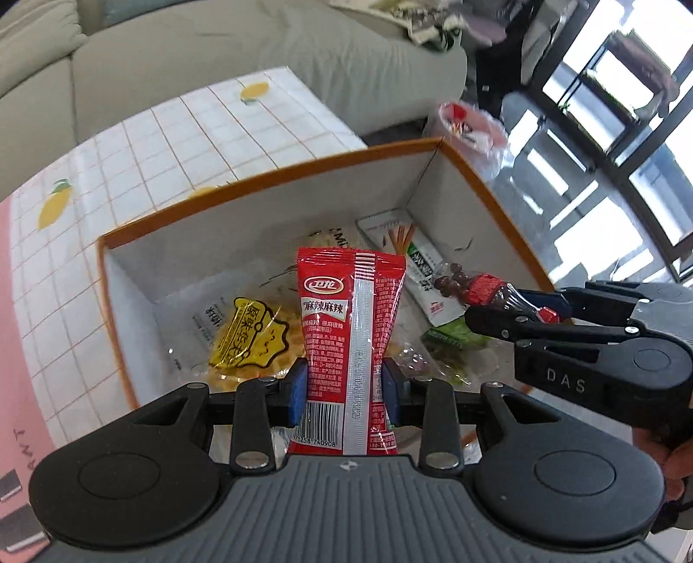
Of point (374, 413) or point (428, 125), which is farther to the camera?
point (428, 125)

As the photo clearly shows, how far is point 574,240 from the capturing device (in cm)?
123.9

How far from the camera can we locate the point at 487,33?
0.799m

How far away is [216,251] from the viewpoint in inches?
9.69

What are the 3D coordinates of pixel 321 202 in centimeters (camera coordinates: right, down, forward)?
(-2.4, -7.5, 26.8)

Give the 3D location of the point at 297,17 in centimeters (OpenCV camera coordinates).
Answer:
(-11.7, -62.8, 53.9)

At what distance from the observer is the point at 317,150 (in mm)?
379

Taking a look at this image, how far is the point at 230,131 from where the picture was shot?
37.0 centimetres

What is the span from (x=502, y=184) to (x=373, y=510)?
1.460 metres

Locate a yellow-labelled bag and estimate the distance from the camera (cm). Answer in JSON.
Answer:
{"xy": [249, 334], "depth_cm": 21.1}

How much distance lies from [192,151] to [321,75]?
14.66 inches

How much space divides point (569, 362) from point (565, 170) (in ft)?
6.380

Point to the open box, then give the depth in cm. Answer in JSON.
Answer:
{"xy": [277, 182], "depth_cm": 21.7}

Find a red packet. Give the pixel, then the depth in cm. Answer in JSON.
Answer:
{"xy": [348, 342], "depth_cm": 14.6}

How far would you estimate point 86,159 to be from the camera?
1.016 feet

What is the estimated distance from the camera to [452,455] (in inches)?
2.43

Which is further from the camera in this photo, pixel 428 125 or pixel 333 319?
pixel 428 125

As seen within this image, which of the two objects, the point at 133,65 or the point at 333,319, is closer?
the point at 333,319

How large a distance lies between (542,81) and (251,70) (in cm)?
194.3

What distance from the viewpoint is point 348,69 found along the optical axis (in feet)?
1.919
